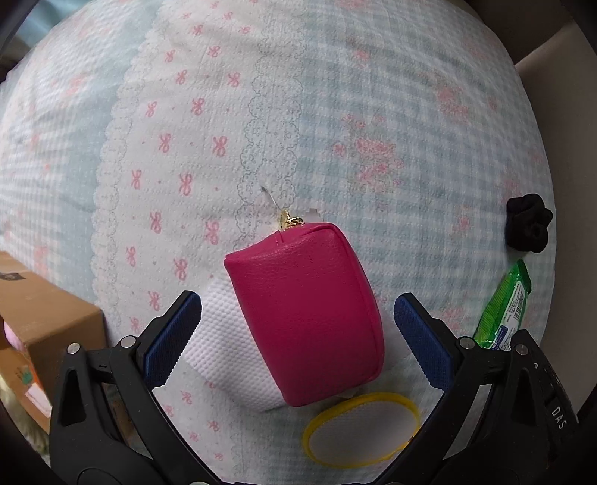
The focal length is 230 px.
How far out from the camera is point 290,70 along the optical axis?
0.152m

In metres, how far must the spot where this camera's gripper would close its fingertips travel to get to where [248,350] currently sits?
0.067

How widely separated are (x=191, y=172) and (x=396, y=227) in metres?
0.152

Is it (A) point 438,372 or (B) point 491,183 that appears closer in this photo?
(A) point 438,372

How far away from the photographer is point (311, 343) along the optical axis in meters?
0.107

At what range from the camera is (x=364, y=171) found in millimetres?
154

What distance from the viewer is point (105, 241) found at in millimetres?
145

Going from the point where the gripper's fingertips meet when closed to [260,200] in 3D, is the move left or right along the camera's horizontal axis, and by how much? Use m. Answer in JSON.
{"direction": "left", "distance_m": 0.025}

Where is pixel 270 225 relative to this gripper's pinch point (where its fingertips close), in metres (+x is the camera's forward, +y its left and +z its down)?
(0.021, 0.018, -0.037)

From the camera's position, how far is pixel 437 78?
15.9cm

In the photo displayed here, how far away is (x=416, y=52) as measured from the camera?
15.8 cm

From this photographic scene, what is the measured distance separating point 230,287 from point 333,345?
7.9 cm

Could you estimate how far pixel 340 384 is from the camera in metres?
0.106

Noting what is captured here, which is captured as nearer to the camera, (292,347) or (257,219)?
(292,347)

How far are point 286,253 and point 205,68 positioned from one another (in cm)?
16.8

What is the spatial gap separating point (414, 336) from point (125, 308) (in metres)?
0.210

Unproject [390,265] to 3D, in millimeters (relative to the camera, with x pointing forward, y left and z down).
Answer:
(154, -65, 26)

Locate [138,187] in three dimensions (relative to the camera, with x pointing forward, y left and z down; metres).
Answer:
(0.147, 0.126, -0.032)

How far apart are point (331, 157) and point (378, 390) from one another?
0.194m

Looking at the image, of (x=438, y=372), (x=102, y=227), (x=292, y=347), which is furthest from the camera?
(x=102, y=227)

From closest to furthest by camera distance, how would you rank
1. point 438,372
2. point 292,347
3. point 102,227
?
1. point 438,372
2. point 292,347
3. point 102,227

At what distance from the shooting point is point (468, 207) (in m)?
0.158

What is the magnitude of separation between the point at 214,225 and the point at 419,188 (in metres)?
0.153

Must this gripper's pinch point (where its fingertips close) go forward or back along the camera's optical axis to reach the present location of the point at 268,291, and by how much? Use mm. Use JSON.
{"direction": "back", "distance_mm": 20}

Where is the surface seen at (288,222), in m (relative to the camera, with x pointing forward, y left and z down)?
(0.152, 0.006, -0.004)

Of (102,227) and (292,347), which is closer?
(292,347)

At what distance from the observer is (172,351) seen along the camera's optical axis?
0.251 feet
